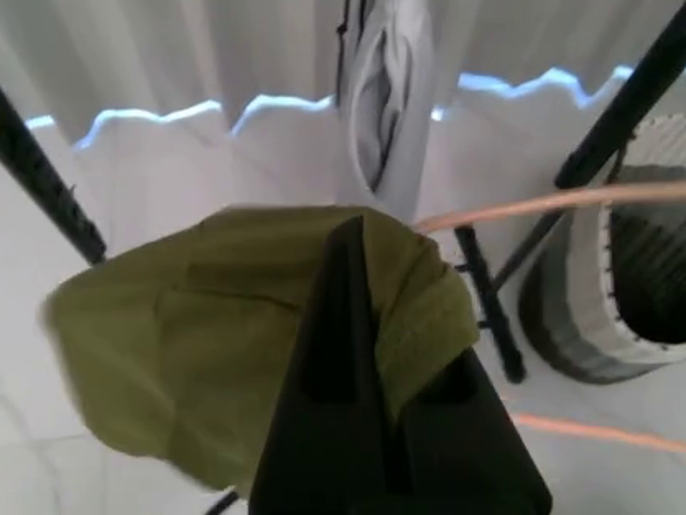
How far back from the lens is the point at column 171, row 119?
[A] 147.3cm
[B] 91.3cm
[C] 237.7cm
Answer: A
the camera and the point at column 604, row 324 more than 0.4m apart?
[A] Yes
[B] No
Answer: A
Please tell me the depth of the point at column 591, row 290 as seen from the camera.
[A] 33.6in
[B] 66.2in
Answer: A
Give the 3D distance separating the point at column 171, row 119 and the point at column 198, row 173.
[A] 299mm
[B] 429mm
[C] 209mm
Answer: C
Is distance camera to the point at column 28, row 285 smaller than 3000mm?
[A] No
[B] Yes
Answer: B
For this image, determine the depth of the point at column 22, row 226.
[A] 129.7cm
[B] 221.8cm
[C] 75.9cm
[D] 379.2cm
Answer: A
